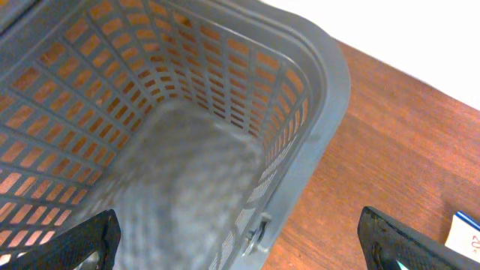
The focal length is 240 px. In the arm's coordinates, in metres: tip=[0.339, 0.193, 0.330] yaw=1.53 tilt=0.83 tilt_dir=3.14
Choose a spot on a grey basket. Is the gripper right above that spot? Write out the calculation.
Grey basket: at (174, 98)
Spot straight below the gripper: (242, 225)
Error right in the image ≈ -0.139 m
Error up in the image ≈ 0.231 m
Image right, in the arm's axes = (cos(yaw), sin(yaw)) = (cos(1.53), sin(1.53)) = (0.041, 0.999)
Image up, in the arm's axes = (-sin(yaw), cos(yaw)) = (-0.999, 0.041)
Move = error right × image right + error up × image up = -0.139 × (0.041, 0.999) + 0.231 × (-0.999, 0.041) = (-0.236, -0.129) m
Target = tip + move = (0.339, 0.193) + (-0.236, -0.129) = (0.103, 0.064) m
Distance to move = √((-0.236)² + (-0.129)²) = 0.269 m
Lined up (within 0.02 m)? 0.269 ≥ 0.02, so no
